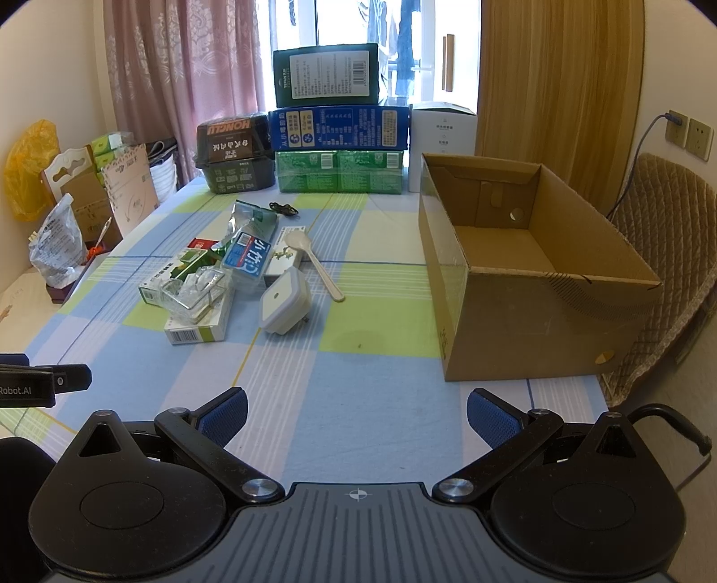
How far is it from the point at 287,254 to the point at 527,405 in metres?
0.35

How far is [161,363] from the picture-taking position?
33.6 centimetres

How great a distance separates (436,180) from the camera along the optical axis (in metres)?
0.50

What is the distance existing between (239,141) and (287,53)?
0.713 feet

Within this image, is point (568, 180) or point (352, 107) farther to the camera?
point (568, 180)

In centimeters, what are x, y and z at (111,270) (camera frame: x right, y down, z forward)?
(-45.6, -7.7, 49.5)

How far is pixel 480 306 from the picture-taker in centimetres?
25.3

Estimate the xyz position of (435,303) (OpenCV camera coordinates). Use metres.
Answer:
(0.090, -0.010, 0.387)

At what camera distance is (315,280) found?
455mm

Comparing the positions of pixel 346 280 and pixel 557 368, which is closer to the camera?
pixel 557 368

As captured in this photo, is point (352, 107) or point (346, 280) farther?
point (352, 107)

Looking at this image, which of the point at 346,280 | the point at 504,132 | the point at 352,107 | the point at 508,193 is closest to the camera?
the point at 346,280

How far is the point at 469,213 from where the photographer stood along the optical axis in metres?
0.54

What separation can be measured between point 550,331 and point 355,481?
0.690ft

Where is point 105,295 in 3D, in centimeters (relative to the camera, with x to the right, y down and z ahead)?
(-41.7, -2.7, 43.9)

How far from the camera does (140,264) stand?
1.653ft

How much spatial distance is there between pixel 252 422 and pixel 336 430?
3.07 inches

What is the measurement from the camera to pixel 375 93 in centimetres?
52.8

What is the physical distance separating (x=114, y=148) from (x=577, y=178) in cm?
181.1

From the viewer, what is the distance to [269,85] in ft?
4.34

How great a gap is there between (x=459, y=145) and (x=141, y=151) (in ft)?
4.58

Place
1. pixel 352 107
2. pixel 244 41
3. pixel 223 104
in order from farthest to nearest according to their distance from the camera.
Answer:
pixel 223 104, pixel 244 41, pixel 352 107

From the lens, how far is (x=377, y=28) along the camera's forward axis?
148.6 cm
